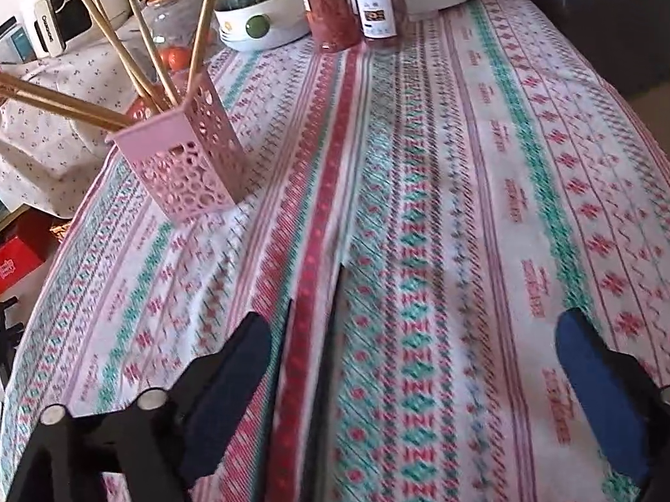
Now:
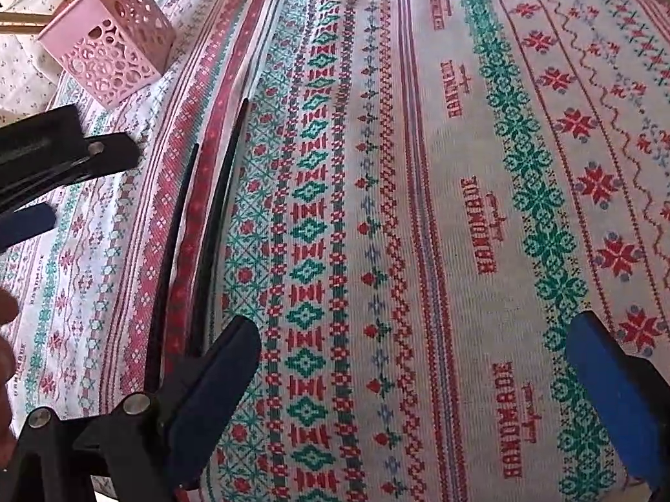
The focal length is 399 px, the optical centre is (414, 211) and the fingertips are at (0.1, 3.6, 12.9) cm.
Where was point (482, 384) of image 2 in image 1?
out of view
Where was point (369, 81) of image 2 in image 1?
[461, 270]
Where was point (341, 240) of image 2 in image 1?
[450, 414]
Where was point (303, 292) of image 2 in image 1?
[416, 453]
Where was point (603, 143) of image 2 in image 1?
[647, 341]
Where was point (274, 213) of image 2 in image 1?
[384, 384]
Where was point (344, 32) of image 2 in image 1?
[431, 212]
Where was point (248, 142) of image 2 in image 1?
[348, 310]
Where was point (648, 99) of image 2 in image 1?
out of view
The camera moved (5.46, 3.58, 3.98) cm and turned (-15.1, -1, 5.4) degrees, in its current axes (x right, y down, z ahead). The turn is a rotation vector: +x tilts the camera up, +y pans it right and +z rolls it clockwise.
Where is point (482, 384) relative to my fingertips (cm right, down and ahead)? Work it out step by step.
Match in image 1: out of view, so can't triangulate
Depth by eye ≈ 11.7 cm
Right of the camera ≈ 2.2 cm
Down from the camera ≈ 5.5 cm
From the fingertips = (right, down, depth) - fingertips = (2.2, 5.5, 11.7) - (0.1, 3.6, 12.9) = (2.1, 1.9, -1.2) cm
Between the fingers? maybe
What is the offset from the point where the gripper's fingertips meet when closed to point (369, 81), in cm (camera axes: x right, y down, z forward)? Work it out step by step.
Match in image 1: (461, 270)
Lens distortion: small
With the camera's turn undone = (461, 270) rotated by (15.1, 1, -5.4) degrees = (468, 159)
Parallax in x = 468 - 369 = 99 px
Pixels from centre = 468 - 414 = 54 px
Depth = (focal length · move right - pixels from centre · move ahead) / parallax = (399 · 5.46 - 54 · 3.98) / 99 = (2178.54 - 214.92) / 99 = 1963.62 / 99 = 19.8 cm
Right of the camera ≈ -2.3 cm
Down from the camera ≈ -6.7 cm
From the fingertips = (right, down, depth) - fingertips = (-2.3, -6.7, 19.8) - (0.1, 3.6, 12.9) = (-2.4, -10.3, 6.9) cm
Between the fingers? no
